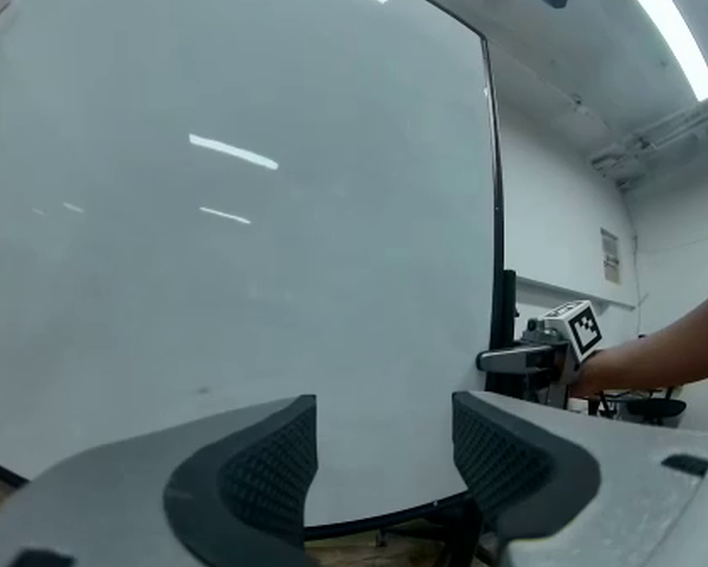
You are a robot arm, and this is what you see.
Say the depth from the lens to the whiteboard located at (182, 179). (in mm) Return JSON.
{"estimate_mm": 214}
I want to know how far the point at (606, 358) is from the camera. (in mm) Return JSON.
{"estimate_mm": 249}
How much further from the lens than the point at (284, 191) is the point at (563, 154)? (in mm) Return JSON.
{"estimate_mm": 1752}
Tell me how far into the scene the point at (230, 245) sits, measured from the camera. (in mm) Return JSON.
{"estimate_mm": 226}
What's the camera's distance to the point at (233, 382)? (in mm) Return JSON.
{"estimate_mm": 220}
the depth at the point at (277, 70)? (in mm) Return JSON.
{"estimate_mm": 244}
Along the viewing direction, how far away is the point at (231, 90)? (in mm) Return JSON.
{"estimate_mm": 229}
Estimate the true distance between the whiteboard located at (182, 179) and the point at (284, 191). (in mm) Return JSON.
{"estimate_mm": 99}
